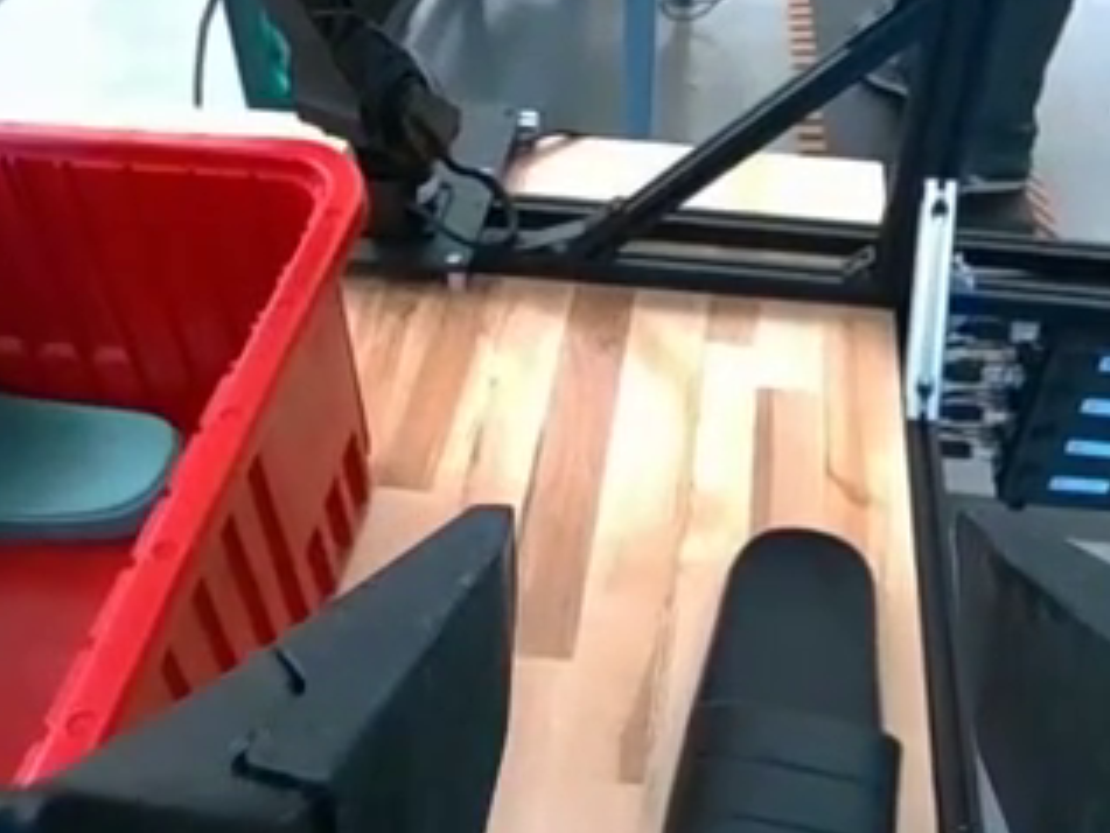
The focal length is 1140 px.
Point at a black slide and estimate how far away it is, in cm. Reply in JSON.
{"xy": [786, 726], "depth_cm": 49.7}
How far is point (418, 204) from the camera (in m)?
0.786
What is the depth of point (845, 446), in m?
0.713
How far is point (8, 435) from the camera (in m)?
0.639
